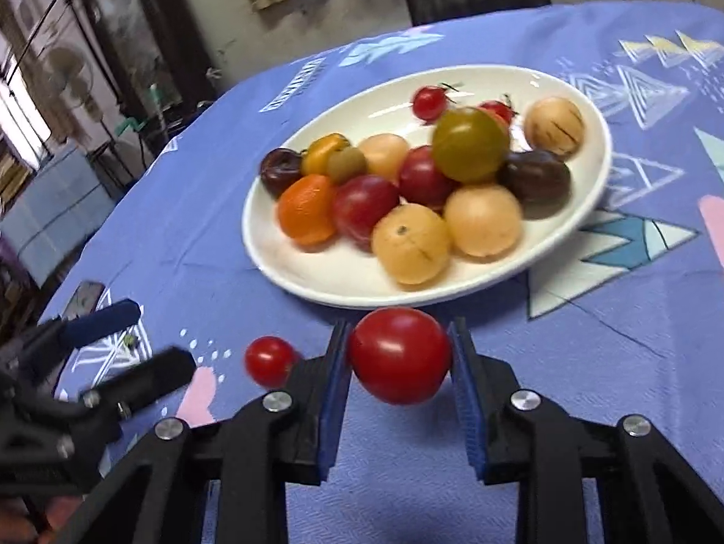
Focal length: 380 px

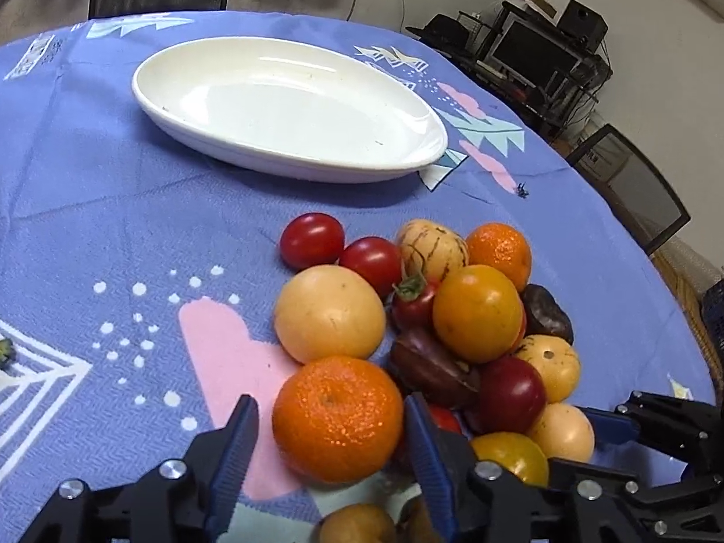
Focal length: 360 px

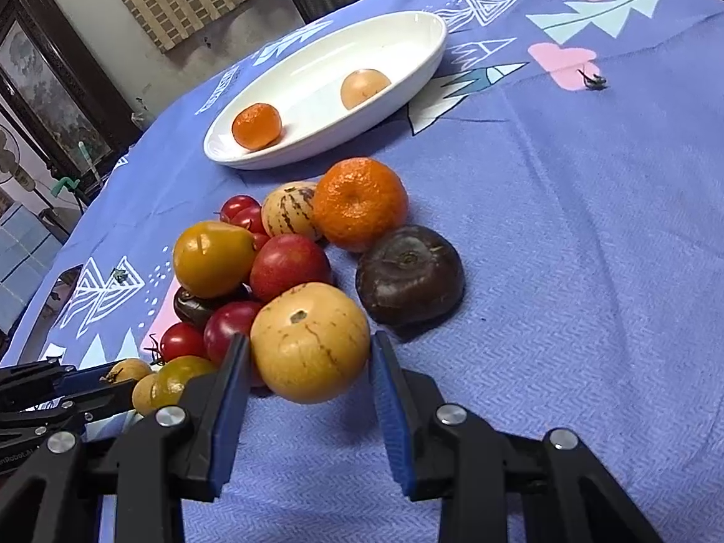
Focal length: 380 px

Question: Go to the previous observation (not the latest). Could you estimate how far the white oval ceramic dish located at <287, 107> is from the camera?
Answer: 266 mm

